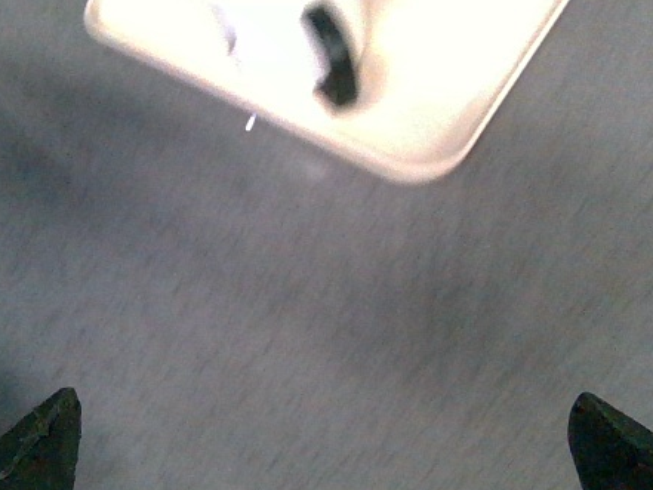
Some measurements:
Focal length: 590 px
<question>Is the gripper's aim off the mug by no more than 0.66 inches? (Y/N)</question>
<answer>N</answer>
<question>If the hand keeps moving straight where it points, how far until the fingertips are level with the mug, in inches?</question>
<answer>9.9</answer>
